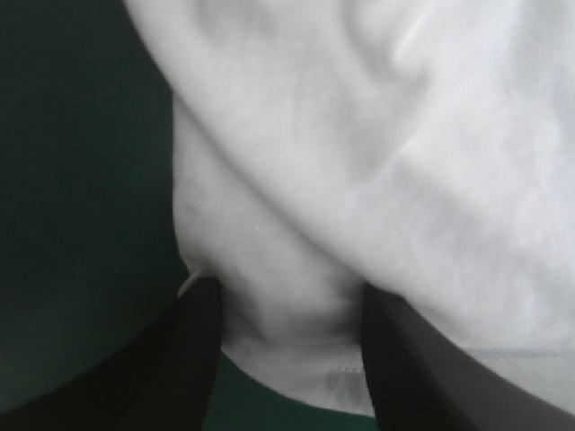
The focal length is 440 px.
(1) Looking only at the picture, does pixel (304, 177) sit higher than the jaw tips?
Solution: Yes.
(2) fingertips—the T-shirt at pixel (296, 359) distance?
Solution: Looks like 1.4 centimetres.
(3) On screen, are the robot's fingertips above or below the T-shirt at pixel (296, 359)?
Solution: In the frame, the robot's fingertips are above the T-shirt at pixel (296, 359).
